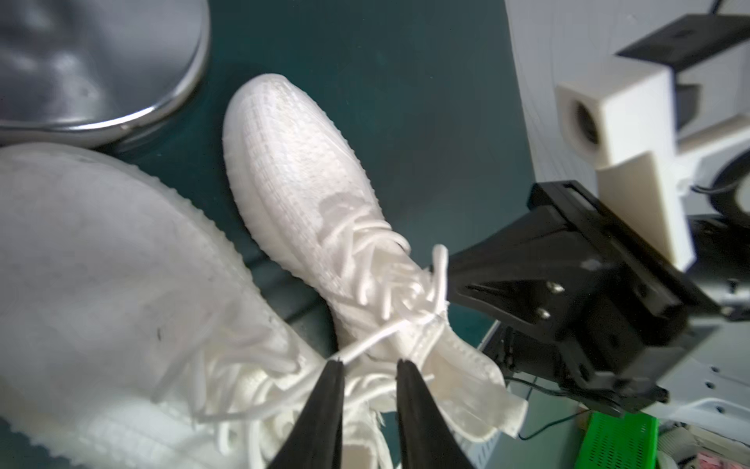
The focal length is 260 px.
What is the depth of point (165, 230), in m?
0.109
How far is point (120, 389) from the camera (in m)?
0.093
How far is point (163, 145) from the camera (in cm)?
13.8
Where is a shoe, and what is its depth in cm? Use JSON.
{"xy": [306, 201], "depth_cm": 14.8}
